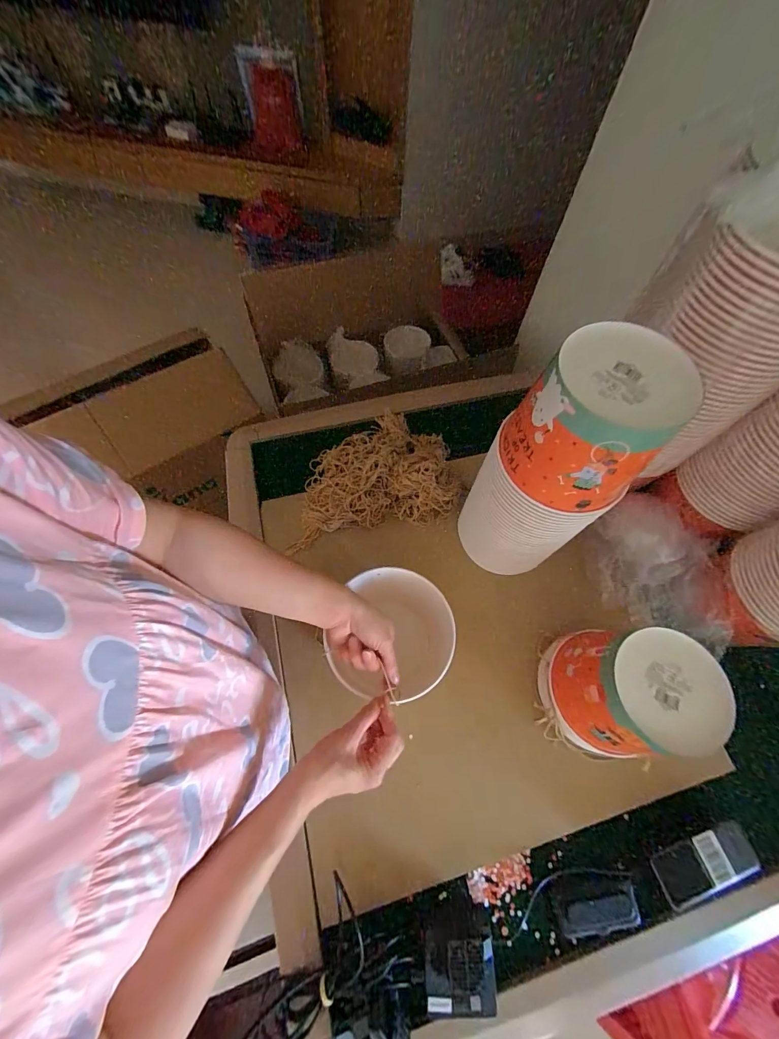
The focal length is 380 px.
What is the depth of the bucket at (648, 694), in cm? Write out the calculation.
Edges: (539, 695), (733, 691)
Physical span: about 24.8 cm
Span in pixels = sqrt((733 - 539)^2 + (695 - 691)^2) = 194 px
Distance from the camera = focal length * physical span / span in pixels = 380 * 24.8 / 194 = 48.6 cm
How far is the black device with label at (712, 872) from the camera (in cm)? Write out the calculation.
Edges: (660, 886), (750, 842)
Physical span: about 12.3 cm
Span in pixels = sqrt((750 - 660)^2 + (886 - 842)^2) = 100 px
Distance from the camera = focal length * physical span / span in pixels = 380 * 12.3 / 100 = 46.7 cm
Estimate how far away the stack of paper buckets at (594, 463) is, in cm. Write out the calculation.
Edges: (669, 338), (473, 562)
Physical span: about 38.2 cm
Span in pixels = sqrt((669 - 473)^2 + (562 - 338)^2) = 298 px
Distance from the camera = focal length * physical span / span in pixels = 380 * 38.2 / 298 = 48.7 cm
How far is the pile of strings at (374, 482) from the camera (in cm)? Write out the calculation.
Edges: (302, 524), (461, 486)
Physical span: about 30.1 cm
Span in pixels = sqrt((461 - 302)^2 + (524 - 486)^2) = 163 px
Distance from the camera = focal length * physical span / span in pixels = 380 * 30.1 / 163 = 70.2 cm
